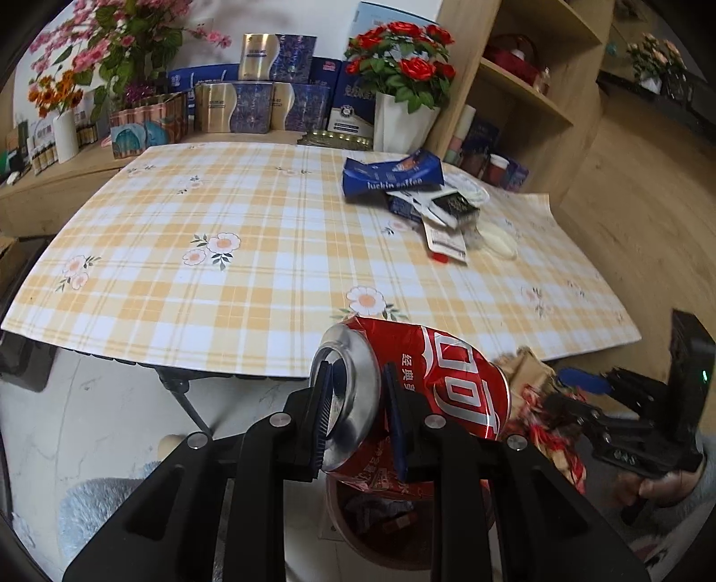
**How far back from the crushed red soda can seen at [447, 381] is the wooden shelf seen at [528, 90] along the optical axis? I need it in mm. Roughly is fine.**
346

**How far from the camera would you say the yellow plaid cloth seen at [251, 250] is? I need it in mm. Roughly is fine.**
287

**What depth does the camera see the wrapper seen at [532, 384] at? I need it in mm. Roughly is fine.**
200

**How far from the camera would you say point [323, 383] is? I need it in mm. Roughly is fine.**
104

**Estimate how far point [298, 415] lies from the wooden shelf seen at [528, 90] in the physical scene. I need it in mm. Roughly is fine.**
875

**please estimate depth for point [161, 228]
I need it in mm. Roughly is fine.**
278

